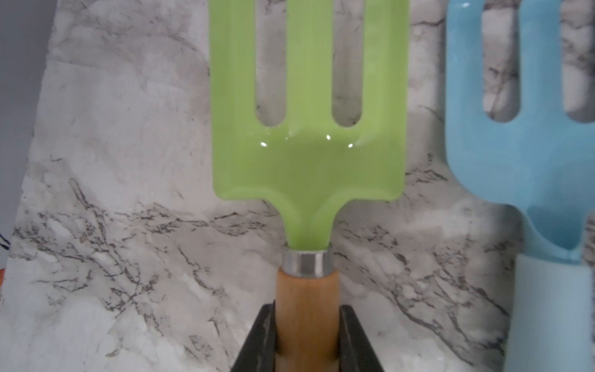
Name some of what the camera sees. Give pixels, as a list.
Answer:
- green fork [308, 159]

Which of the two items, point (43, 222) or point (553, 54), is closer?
point (553, 54)

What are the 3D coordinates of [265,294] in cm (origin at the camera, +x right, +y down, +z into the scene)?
(-1.5, 4.8, 10.9)

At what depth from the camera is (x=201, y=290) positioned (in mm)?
116

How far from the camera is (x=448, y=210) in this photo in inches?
3.63

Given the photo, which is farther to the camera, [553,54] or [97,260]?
[97,260]

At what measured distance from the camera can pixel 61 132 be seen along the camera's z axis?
0.14 m

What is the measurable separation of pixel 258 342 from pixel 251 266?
0.04m

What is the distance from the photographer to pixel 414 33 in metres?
0.10

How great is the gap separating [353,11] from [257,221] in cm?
9.9

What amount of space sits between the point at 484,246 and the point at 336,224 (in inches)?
2.29

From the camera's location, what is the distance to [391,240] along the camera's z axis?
0.10 metres

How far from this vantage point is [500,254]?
8.8 centimetres

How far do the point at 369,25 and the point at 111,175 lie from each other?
14.6cm

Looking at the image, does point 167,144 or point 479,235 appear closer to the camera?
point 479,235

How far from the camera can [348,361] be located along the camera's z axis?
6.2cm

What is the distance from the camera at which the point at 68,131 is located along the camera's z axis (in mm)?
138

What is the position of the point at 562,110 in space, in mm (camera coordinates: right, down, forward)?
(95, -26, 80)
